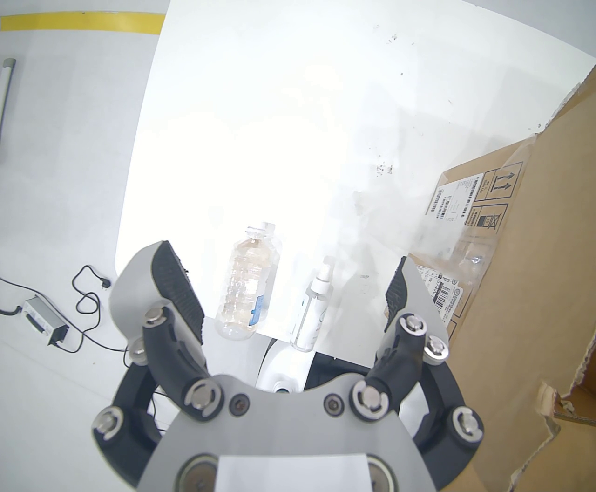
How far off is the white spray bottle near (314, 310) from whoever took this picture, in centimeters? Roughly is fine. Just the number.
33
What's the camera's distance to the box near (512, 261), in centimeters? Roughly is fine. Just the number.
15
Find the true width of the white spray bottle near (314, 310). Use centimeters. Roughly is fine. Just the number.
4
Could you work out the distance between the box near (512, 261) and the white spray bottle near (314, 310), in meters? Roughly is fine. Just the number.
0.24
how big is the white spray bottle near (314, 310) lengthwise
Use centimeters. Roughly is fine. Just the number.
15
